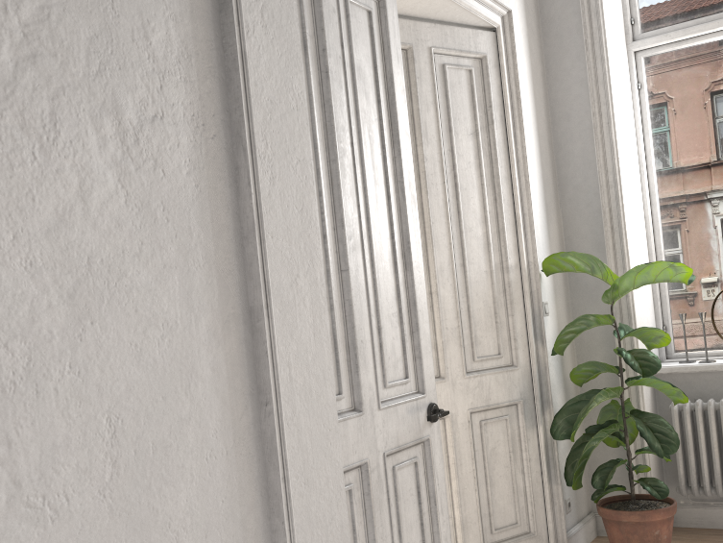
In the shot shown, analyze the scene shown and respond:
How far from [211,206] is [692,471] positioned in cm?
353

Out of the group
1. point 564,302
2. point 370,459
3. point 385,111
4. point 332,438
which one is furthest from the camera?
point 564,302

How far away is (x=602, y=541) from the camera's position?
481 centimetres

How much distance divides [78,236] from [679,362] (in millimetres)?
4032

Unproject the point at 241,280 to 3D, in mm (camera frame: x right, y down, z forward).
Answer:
(-349, 25, 2463)

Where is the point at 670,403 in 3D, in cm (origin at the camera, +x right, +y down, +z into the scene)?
(180, 77, 501)

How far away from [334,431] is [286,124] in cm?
101

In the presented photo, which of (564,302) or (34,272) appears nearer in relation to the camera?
(34,272)

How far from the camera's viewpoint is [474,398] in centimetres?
417

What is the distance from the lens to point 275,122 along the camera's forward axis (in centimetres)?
270

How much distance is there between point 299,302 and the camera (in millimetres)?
2696

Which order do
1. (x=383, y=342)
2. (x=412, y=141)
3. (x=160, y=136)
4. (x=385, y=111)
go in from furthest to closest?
(x=412, y=141), (x=385, y=111), (x=383, y=342), (x=160, y=136)

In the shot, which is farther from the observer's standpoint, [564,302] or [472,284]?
[564,302]

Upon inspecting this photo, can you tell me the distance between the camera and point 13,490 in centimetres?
174

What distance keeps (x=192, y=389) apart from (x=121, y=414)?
10.1 inches

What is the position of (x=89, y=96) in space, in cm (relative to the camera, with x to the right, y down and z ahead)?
(-66, -42, 205)

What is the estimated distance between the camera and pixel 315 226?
2.83 meters

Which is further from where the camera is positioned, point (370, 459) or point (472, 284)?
point (472, 284)

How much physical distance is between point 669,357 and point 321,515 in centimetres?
325

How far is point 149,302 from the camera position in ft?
7.01

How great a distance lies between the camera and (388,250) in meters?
3.32

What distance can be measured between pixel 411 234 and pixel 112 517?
185 centimetres

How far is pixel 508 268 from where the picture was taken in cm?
438
